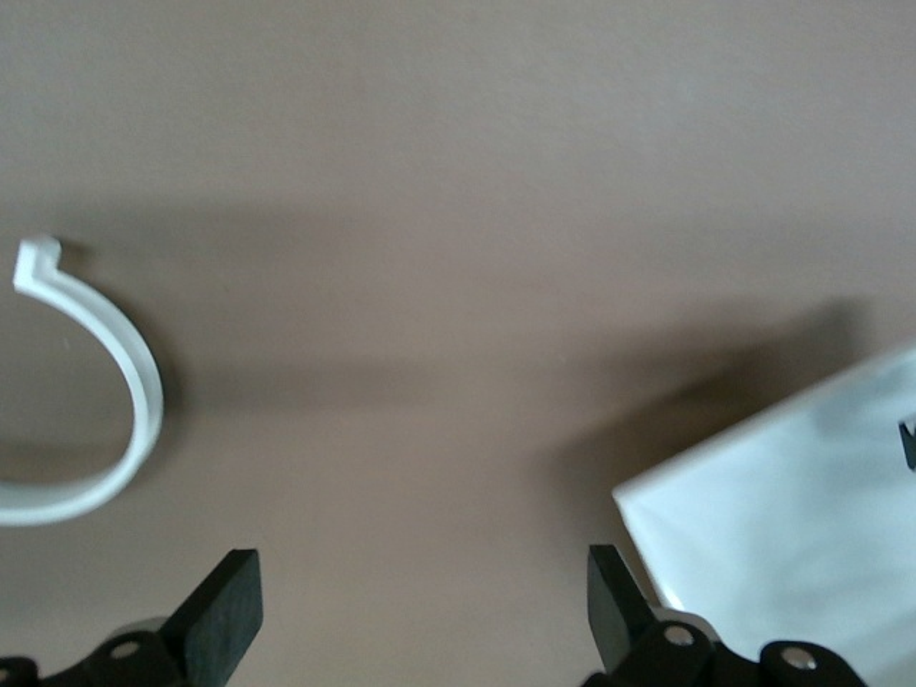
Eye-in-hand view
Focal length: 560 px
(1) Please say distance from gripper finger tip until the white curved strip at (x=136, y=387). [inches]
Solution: approx. 9.5 in
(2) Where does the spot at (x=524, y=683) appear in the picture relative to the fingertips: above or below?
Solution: below
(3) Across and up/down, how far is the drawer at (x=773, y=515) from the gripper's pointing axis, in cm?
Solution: right 22.4 cm; down 7.1 cm
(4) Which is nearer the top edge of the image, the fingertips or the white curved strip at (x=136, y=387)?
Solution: the white curved strip at (x=136, y=387)
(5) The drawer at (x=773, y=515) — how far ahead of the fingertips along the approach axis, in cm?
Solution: approx. 21.0 cm
